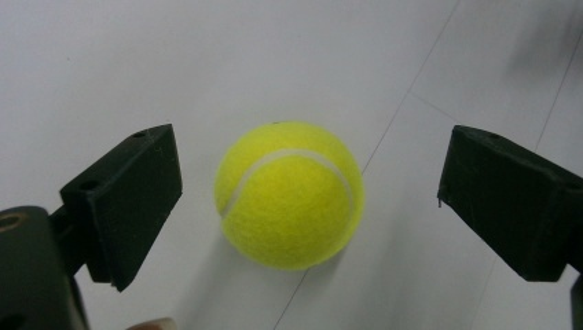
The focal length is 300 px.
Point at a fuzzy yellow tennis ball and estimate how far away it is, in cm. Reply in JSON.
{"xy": [289, 194], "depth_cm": 10.6}
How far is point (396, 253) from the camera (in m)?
0.17
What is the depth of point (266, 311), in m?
0.15
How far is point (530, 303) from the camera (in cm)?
16.8
